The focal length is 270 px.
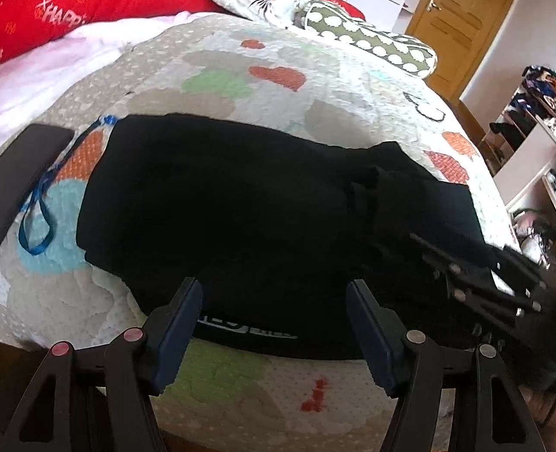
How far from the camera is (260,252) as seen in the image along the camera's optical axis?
16.2 cm

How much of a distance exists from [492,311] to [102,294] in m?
0.23

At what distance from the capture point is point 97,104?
9.42 inches

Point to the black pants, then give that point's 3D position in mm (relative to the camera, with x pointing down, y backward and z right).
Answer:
(233, 213), at (-7, -164, -27)

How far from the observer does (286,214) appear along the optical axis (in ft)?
0.58

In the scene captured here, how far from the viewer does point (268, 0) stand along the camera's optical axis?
0.52 m

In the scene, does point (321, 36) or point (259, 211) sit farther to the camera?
point (321, 36)

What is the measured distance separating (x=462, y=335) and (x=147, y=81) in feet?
1.43

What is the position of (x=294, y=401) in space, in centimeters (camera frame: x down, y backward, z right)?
(10.9, -14.0, 1.1)

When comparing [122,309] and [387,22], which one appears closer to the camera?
[122,309]

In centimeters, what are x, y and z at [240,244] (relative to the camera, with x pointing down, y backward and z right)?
(1.1, -16.0, -2.3)

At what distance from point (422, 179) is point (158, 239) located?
9.55 inches

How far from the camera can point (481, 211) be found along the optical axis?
30.6cm

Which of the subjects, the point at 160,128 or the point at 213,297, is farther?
the point at 160,128

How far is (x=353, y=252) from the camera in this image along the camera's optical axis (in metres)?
0.18

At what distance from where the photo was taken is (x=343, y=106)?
35.4 cm

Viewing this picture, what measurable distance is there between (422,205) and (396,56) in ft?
2.01

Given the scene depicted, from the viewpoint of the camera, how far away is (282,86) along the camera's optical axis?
1.132 feet
